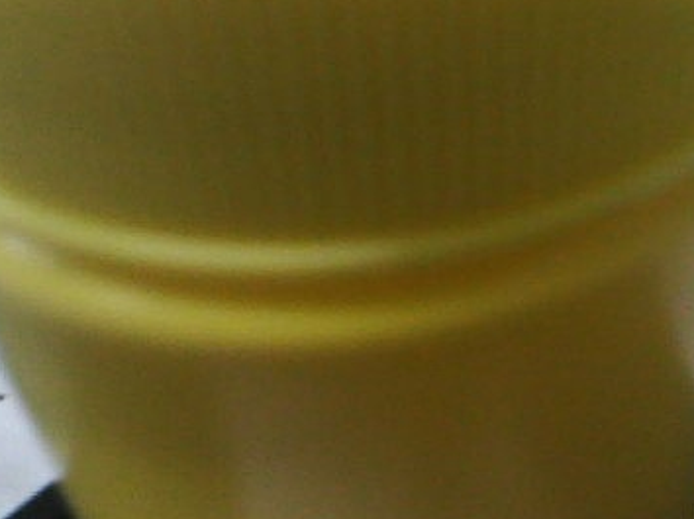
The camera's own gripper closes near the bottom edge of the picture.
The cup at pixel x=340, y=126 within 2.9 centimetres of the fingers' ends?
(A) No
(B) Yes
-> (A)
